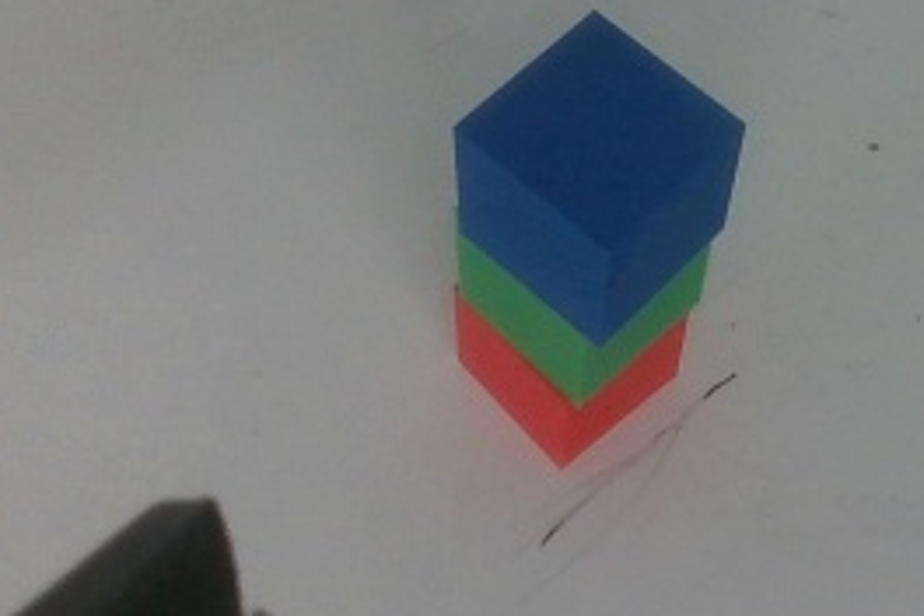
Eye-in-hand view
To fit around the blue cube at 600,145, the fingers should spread 6.9 cm.
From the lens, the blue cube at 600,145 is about 38.8 cm away.
